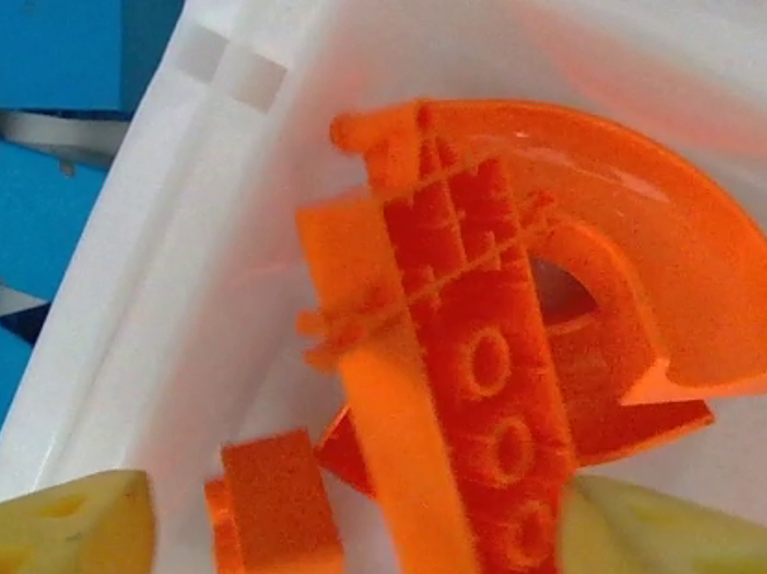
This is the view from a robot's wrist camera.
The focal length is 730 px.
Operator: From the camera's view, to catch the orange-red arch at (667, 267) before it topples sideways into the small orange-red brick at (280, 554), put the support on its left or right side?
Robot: left
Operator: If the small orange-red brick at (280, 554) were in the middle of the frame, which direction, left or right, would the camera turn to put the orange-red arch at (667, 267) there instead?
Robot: right
